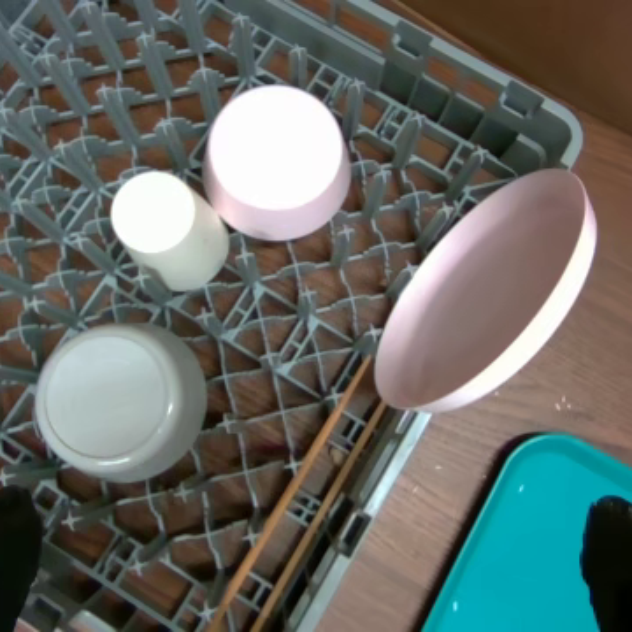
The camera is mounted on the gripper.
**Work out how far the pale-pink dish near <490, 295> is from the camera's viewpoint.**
It's 38.8 centimetres away.

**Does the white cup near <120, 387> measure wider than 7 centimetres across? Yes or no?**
Yes

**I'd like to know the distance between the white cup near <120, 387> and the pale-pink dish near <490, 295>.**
Roughly 25.5 centimetres.

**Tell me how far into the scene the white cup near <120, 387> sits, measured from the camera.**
The camera is 37.7 centimetres from the white cup near <120, 387>.

